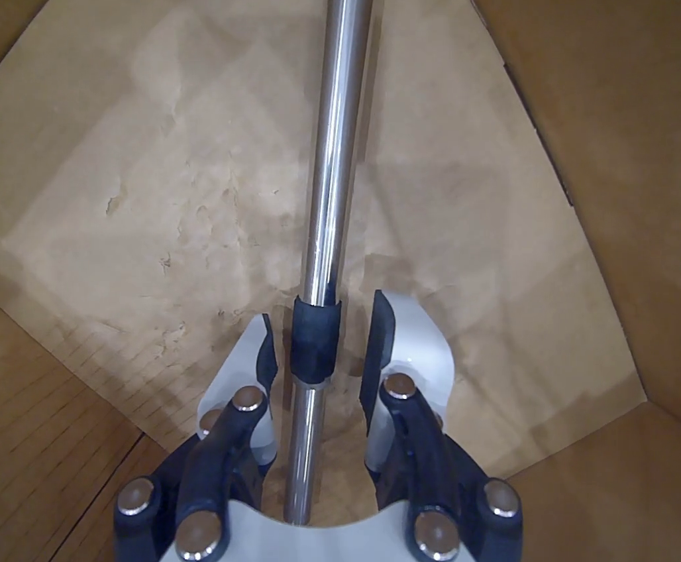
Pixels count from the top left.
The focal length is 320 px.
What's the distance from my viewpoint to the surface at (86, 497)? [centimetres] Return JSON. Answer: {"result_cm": 11.6}
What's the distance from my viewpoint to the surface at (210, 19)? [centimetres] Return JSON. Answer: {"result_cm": 11.2}
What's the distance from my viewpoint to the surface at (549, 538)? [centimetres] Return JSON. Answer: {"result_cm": 13.7}
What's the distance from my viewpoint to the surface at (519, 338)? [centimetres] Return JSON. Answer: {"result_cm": 15.2}
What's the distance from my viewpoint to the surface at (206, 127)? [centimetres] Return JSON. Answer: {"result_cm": 12.1}
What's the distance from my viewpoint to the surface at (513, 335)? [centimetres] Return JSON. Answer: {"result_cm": 15.1}
